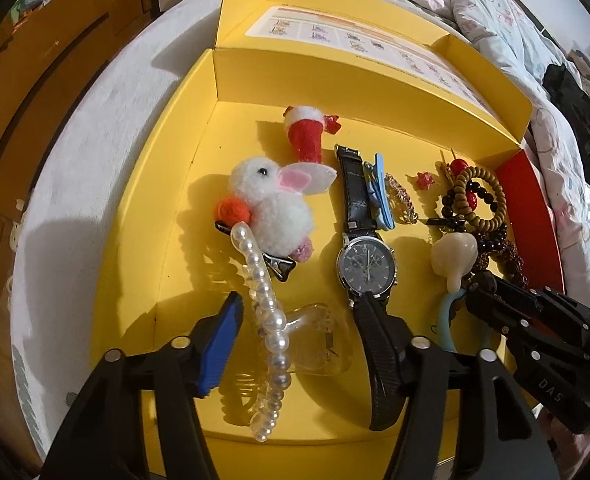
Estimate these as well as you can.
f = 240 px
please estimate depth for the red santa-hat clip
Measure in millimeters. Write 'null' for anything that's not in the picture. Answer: About 145 millimeters
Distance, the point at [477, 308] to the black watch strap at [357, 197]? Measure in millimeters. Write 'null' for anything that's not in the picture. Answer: About 116 millimeters
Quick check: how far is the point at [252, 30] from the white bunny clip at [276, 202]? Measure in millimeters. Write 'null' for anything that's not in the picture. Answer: About 165 millimeters
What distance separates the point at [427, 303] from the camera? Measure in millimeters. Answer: About 142 millimeters
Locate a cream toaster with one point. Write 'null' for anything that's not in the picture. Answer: null
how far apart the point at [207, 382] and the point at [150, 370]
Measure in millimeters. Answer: About 21 millimeters
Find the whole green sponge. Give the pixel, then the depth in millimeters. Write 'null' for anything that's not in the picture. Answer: null
